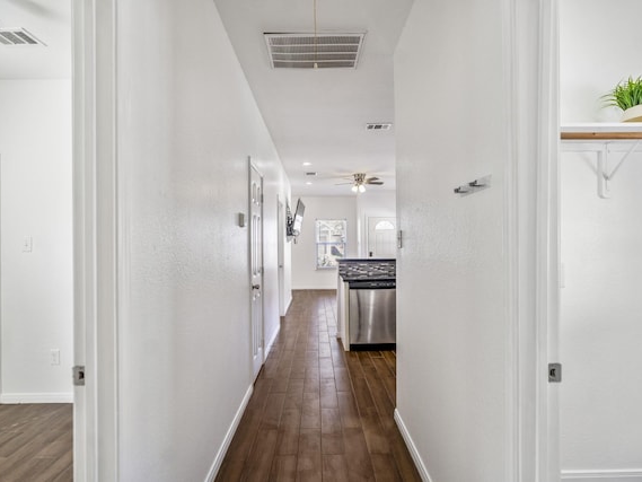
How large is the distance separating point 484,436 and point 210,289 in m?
1.46

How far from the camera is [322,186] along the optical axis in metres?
8.84

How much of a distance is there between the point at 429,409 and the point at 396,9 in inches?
89.9

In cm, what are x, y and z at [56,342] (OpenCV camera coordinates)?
(-215, 83, 299)

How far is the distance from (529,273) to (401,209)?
5.03 ft

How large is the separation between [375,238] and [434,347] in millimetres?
8017

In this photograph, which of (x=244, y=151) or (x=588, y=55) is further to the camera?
(x=244, y=151)

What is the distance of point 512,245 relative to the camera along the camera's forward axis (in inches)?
42.8

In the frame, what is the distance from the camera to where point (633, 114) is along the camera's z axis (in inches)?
65.8

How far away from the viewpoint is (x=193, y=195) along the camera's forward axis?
1.78 meters

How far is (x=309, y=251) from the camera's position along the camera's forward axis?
1021 cm

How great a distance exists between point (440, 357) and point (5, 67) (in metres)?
3.63

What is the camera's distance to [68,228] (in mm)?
2988

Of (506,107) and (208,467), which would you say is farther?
(208,467)

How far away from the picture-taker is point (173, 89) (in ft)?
5.07

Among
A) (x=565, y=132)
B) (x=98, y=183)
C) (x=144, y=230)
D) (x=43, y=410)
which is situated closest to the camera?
(x=98, y=183)

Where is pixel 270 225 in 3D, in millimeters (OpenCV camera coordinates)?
(-665, -207, 4810)

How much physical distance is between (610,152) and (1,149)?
4.20 m

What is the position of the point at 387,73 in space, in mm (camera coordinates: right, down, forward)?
(550, -1379, 3028)

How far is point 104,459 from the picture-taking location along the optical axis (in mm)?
1048

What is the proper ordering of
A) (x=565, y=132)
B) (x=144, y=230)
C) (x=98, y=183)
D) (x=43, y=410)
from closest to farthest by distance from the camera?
(x=98, y=183), (x=144, y=230), (x=565, y=132), (x=43, y=410)

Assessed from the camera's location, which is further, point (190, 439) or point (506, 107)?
point (190, 439)

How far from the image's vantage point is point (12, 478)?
209 cm
